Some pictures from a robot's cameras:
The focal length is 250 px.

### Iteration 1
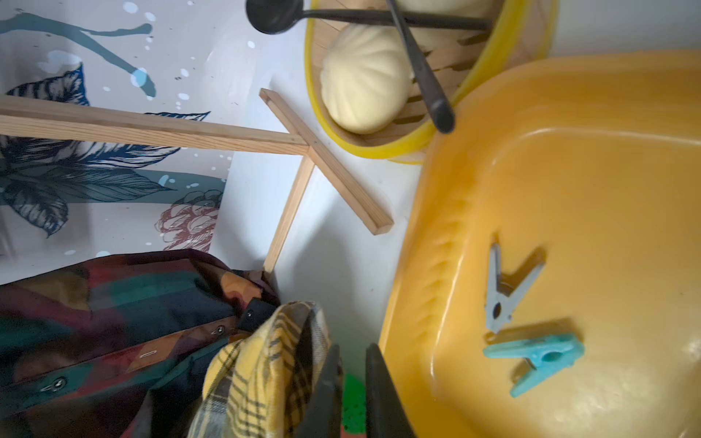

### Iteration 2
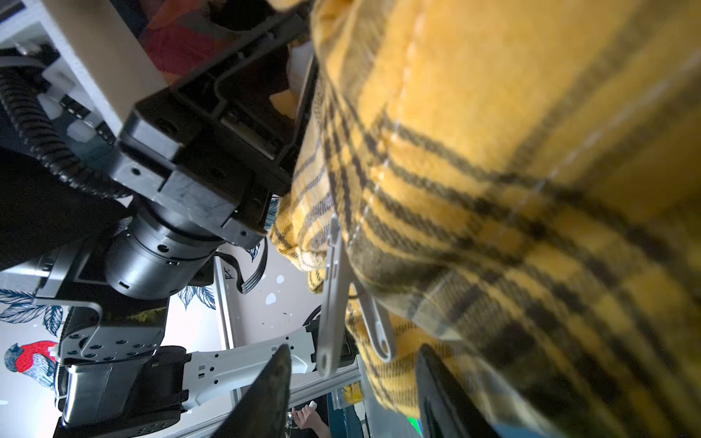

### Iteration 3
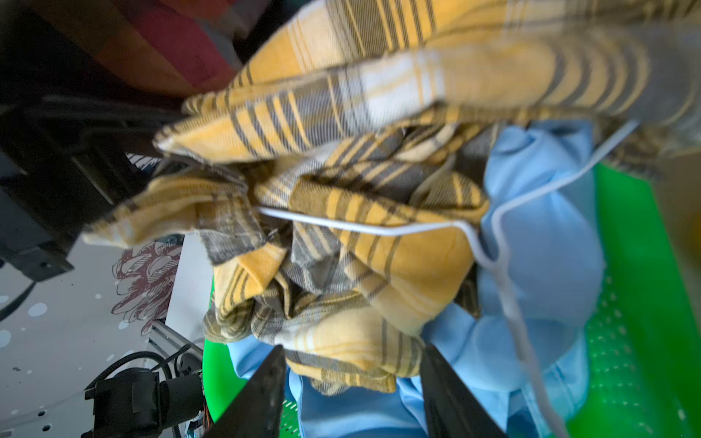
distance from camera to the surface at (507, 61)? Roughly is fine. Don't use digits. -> Eight centimetres.
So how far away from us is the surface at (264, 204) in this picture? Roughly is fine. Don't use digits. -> Fifteen centimetres.
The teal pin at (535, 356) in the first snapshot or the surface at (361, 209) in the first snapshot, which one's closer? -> The teal pin at (535, 356) in the first snapshot.
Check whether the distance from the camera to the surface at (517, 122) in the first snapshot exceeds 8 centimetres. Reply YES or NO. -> YES.
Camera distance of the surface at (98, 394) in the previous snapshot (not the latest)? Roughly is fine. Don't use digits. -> Twenty-four centimetres.
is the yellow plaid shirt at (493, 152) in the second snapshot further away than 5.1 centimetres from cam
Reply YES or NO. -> NO.
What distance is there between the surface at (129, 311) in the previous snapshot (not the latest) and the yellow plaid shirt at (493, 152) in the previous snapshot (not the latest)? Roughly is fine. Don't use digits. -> Twenty-three centimetres.
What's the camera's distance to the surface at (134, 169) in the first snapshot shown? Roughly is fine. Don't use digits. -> Forty-seven centimetres.
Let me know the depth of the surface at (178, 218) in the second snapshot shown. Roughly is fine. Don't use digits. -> Fourteen centimetres.
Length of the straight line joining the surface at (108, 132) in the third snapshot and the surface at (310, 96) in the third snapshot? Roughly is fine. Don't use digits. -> Twelve centimetres.
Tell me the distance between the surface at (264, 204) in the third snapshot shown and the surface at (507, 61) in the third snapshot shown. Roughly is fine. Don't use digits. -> Thirteen centimetres.
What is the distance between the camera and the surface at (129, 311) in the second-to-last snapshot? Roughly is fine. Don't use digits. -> Seventeen centimetres.
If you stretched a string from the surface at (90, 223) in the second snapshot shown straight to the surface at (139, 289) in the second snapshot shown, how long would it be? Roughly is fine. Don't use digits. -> Five centimetres.
